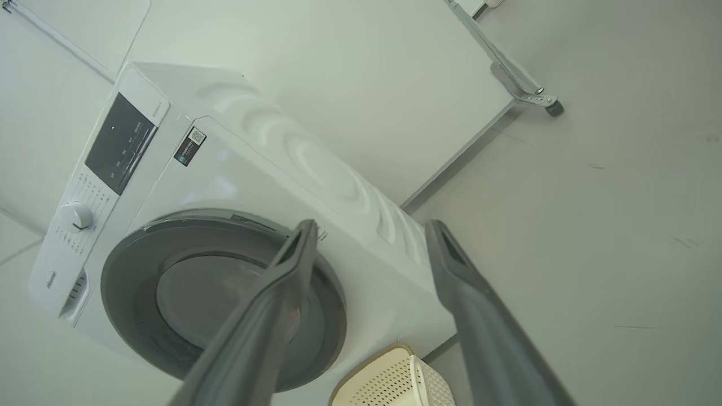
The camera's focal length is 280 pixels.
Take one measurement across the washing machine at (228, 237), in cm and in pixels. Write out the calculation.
Physical size ~ 77.2 cm
Opposite edges: (77, 164), (443, 341)
Size in the image = sqrt((443 - 77)**2 + (341 - 164)**2) = 407 px
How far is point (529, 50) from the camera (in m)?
1.263
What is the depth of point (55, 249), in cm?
48.8
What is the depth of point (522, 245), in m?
0.644
